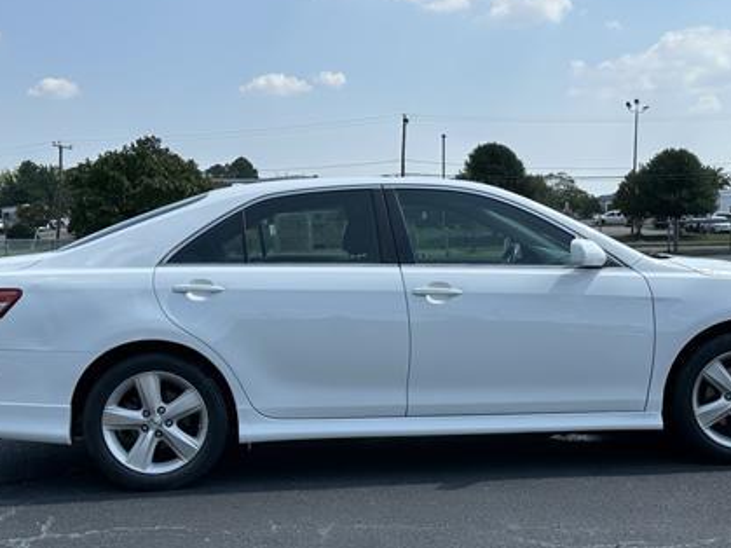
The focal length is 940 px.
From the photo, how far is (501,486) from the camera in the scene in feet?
16.0

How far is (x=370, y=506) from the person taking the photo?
4.61 metres

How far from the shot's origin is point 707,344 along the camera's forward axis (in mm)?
5044

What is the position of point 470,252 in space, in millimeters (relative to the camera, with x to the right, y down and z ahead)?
(568, -118, 5058)

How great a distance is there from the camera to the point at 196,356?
193 inches

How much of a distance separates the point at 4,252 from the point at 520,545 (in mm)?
38066

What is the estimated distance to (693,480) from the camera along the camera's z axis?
16.0 ft

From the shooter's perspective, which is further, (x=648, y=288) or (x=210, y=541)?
(x=648, y=288)

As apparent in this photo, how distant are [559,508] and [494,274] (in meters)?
1.26

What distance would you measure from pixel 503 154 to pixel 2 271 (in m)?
61.0

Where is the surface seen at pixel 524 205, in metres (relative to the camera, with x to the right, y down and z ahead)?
(0.87, -0.38, 5.14)

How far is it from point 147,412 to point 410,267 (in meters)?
1.56

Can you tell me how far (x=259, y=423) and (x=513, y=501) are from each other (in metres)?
1.37

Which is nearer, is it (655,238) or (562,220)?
(562,220)

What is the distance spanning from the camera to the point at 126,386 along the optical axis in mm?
4857

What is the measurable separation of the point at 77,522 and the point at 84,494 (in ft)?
1.49

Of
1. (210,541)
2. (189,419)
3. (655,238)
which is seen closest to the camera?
(210,541)

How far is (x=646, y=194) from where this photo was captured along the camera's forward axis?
2231 inches

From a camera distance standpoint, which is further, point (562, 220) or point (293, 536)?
point (562, 220)

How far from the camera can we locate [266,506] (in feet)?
15.2

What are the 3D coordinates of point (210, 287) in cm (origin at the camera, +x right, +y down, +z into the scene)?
(-80, 7, 486)

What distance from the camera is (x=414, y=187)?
5202mm

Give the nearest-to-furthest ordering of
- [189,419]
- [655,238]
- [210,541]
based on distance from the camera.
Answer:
[210,541]
[189,419]
[655,238]
